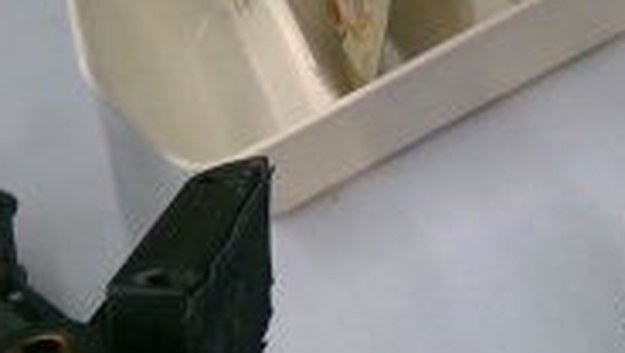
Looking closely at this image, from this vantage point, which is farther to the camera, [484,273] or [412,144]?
[412,144]

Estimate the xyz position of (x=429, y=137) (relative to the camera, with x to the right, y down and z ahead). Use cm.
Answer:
(4.6, -1.5, 28.6)

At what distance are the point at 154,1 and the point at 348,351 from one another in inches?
7.11

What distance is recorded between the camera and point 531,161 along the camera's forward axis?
264mm

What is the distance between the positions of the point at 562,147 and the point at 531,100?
0.025 meters

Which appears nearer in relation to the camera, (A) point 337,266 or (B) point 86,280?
(A) point 337,266

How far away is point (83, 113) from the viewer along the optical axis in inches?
14.59

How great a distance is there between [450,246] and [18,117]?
23.9 centimetres

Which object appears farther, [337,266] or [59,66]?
[59,66]

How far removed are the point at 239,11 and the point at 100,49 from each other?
0.394 feet

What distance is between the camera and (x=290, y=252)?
0.931 ft

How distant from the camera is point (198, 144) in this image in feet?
0.966

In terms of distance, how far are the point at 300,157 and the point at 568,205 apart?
94mm

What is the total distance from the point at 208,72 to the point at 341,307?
5.33 inches

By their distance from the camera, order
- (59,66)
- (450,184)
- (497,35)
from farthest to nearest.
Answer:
(59,66), (450,184), (497,35)

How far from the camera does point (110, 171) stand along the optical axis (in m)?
0.342

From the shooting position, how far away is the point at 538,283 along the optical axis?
23.9 cm

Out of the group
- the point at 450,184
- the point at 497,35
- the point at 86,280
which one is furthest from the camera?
the point at 86,280

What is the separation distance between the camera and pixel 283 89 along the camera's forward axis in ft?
1.079

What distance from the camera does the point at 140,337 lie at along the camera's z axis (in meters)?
0.071

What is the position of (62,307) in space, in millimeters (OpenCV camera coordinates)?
(-100, 53, 311)

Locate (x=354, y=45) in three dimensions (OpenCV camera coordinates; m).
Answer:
(0.016, -0.046, 0.261)

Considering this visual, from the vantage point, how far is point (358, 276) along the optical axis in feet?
0.877
